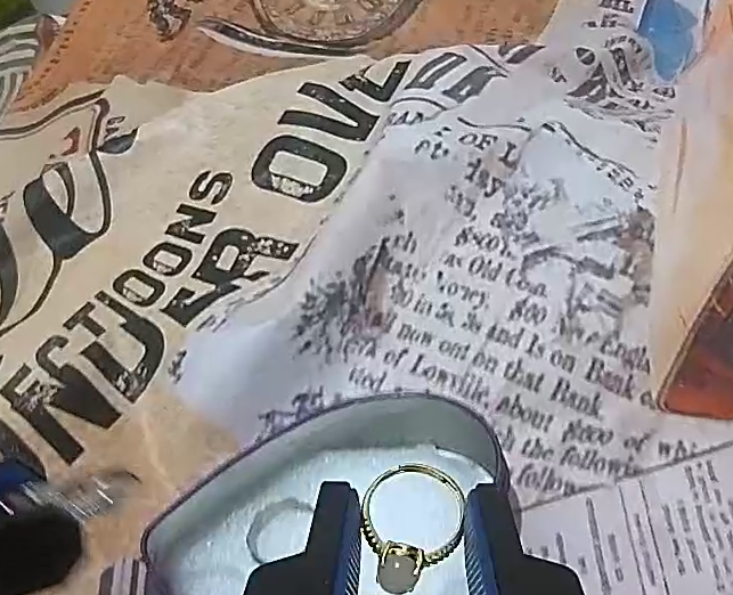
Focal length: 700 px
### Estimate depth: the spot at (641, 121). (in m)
0.277 metres from the camera.

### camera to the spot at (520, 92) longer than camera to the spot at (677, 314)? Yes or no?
Yes

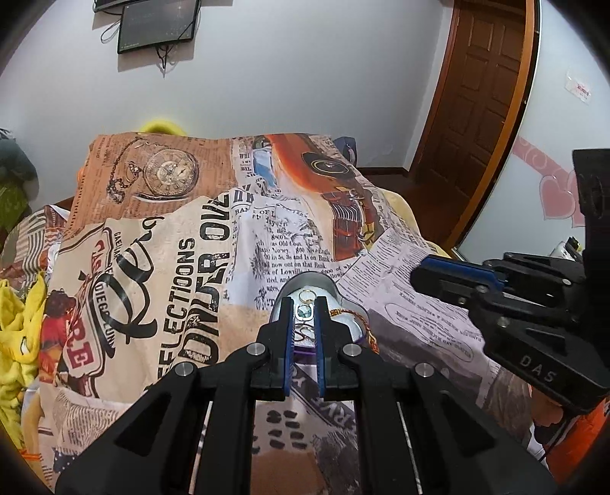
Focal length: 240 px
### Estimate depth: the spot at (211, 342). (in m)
0.183 metres from the camera.

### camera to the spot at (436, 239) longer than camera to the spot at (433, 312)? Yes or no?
Yes

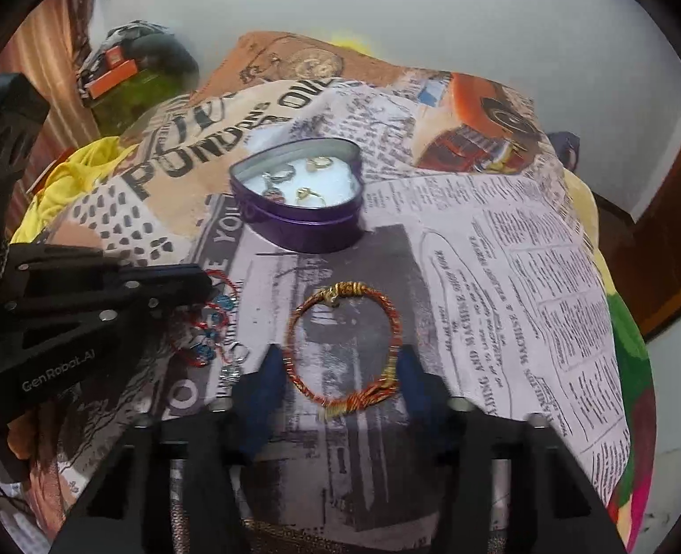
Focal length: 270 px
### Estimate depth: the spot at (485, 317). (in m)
0.131 metres from the camera.

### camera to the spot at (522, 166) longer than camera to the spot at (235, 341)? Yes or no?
Yes

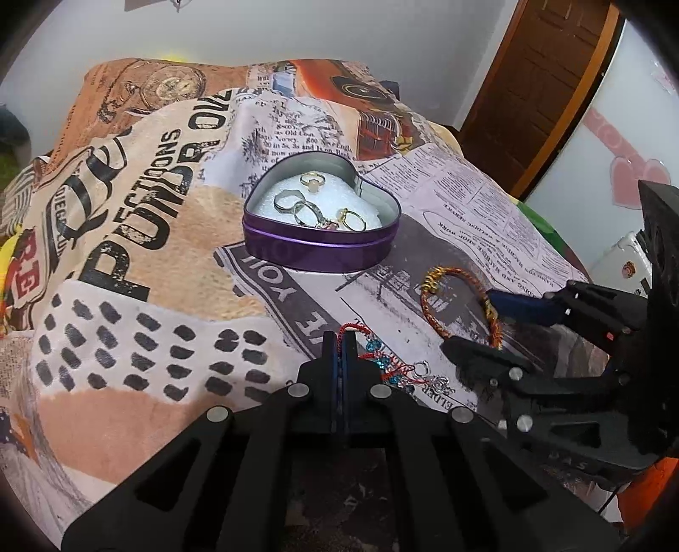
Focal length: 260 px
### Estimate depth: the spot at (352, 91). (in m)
0.499 metres from the camera.

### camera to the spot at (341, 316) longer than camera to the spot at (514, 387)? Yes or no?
Yes

